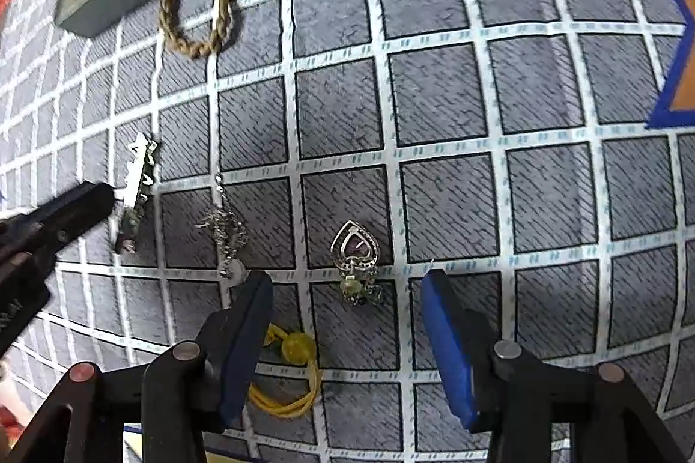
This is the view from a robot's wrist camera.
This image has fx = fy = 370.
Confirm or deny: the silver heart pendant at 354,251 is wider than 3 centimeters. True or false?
False
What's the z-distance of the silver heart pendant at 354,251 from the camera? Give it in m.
It's about 0.14 meters away.
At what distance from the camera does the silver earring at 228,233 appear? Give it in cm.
About 16 centimeters.
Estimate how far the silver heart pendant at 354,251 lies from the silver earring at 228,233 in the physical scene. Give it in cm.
roughly 6 centimeters
